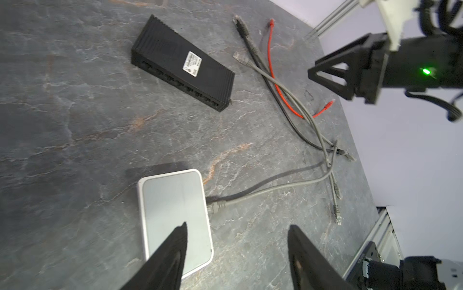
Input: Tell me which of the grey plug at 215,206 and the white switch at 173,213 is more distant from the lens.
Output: the grey plug
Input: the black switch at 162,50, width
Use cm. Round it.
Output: 7cm
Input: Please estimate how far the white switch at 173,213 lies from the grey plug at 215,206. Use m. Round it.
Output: 0.06m
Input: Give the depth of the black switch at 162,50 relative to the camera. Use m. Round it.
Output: 0.22m
